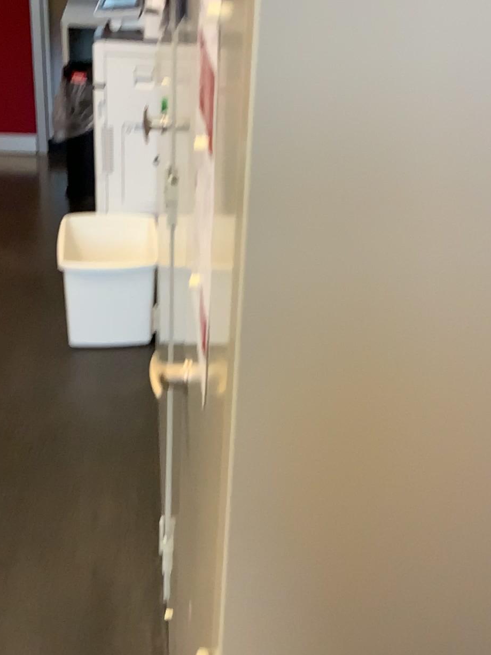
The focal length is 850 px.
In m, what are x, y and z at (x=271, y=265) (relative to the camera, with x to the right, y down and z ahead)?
(0.01, -0.03, 0.42)

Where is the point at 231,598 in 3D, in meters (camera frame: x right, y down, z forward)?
(-0.01, 0.16, 0.52)

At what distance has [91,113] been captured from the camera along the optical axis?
12.4 ft

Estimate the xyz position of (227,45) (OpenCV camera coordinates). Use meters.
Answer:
(-0.01, -0.17, 0.51)

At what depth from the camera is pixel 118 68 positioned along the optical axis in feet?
10.5

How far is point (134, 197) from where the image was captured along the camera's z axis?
3.08 meters

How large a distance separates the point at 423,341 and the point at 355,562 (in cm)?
16

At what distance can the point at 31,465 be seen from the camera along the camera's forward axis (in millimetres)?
2249

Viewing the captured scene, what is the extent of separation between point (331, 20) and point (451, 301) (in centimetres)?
16

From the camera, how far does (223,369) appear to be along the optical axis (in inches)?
21.3

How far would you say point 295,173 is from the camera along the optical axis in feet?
1.32

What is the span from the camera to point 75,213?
3.57 metres

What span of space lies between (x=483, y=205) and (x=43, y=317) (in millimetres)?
2613

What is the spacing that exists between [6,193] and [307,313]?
11.8 feet

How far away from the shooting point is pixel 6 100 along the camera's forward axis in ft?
14.1

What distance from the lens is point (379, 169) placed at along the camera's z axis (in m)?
0.40

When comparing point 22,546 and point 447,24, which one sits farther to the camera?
point 22,546

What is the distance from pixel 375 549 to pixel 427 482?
57 mm

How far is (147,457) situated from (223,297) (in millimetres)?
1815
